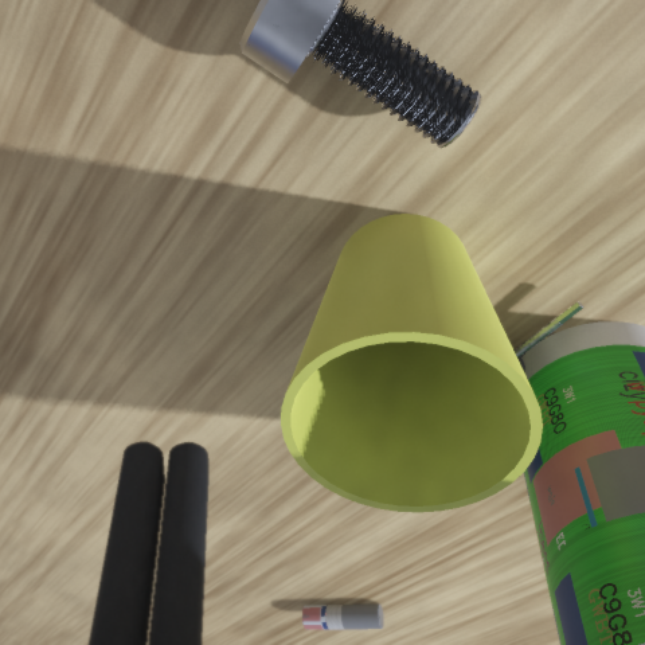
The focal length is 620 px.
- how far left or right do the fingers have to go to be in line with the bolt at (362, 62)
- The off-center distance of the bolt at (362, 62) from the gripper centerline is 5 cm right.
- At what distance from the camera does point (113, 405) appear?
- The camera is separated from point (113, 405) by 33 cm.
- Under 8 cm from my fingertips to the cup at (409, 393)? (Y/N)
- N
